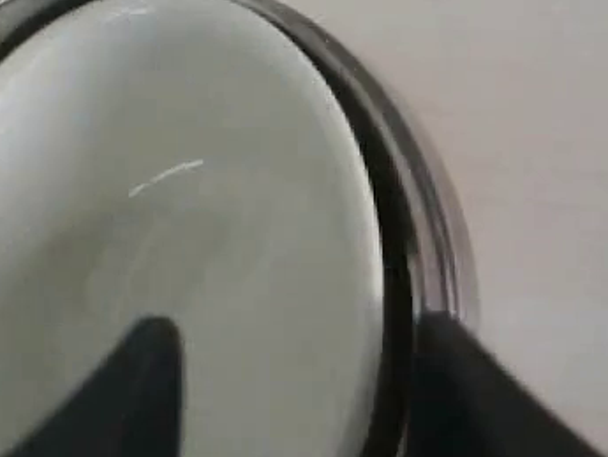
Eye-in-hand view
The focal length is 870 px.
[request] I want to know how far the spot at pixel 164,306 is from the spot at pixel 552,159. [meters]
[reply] approx 0.100 m
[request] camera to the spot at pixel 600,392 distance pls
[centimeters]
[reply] That's 20.2 cm.
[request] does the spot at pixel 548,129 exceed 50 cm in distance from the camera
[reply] Nope
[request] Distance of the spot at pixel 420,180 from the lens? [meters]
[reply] I'd estimate 0.222 m.
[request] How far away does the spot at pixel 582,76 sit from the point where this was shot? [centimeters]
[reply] Approximately 20.6 cm.
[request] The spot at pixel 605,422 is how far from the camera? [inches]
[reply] Somewhere near 8.0 in.
